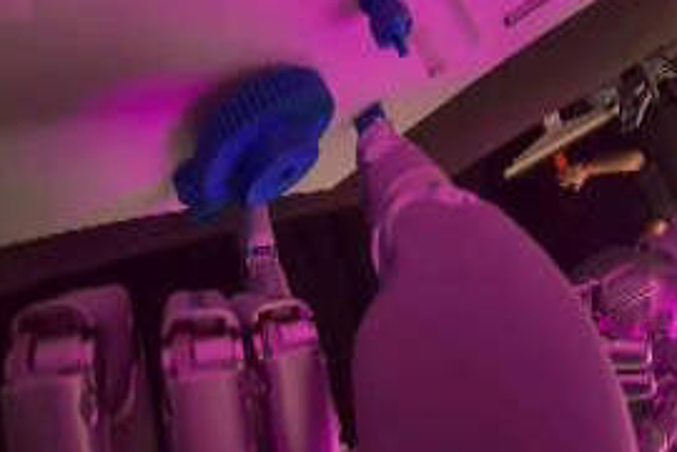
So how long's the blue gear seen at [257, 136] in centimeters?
7.4 centimeters

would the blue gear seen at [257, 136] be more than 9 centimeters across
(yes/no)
no

